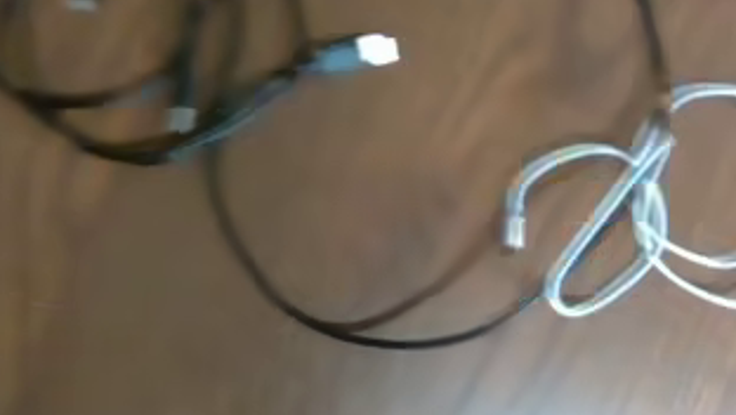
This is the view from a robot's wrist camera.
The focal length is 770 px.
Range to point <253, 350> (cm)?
40.9 cm.
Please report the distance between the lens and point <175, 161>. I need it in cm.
41.4 cm.
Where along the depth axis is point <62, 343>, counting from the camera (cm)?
39.9 cm.
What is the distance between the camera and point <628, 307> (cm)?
43.0 cm.
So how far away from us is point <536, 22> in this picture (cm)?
43.9 cm.
